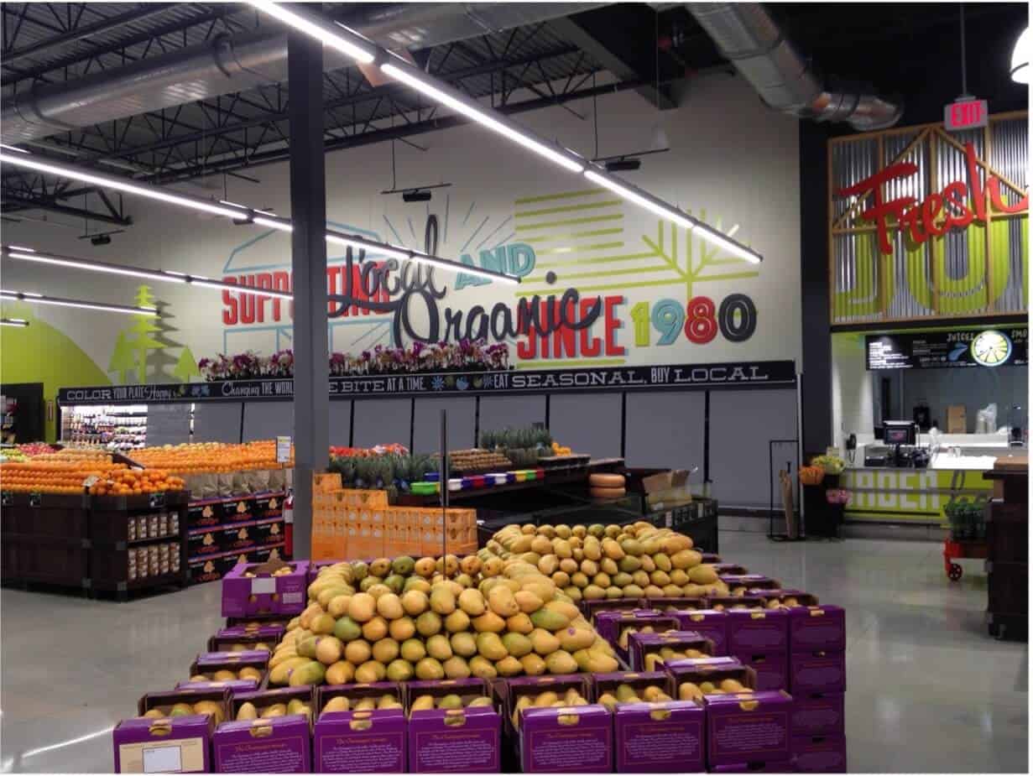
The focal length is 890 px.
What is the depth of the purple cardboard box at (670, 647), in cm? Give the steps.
Endpoints: (627, 652), (713, 647)
Physical size: about 32.6 cm
Size in pixels = sqrt((713 - 627)^2 + (652 - 647)^2) = 86 px
Distance from the camera = focal length * physical size / size in pixels = 890 * 32.6 / 86 = 337.4 cm
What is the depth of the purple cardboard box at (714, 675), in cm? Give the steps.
Endpoints: (673, 679), (754, 675)
Physical size: about 27.3 cm
Size in pixels = sqrt((754 - 673)^2 + (679 - 675)^2) = 81 px
Distance from the camera = focal length * physical size / size in pixels = 890 * 27.3 / 81 = 300.0 cm
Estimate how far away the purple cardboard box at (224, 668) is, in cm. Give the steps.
Endpoints: (190, 666), (267, 666)
Physical size: about 28.5 cm
Size in pixels = 267 - 190 = 77 px
Distance from the camera = focal length * physical size / size in pixels = 890 * 28.5 / 77 = 329.4 cm
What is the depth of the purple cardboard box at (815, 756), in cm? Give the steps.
Endpoints: (792, 753), (846, 753)
Physical size: about 23.1 cm
Size in pixels = 846 - 792 = 54 px
Distance from the camera = focal length * physical size / size in pixels = 890 * 23.1 / 54 = 380.7 cm
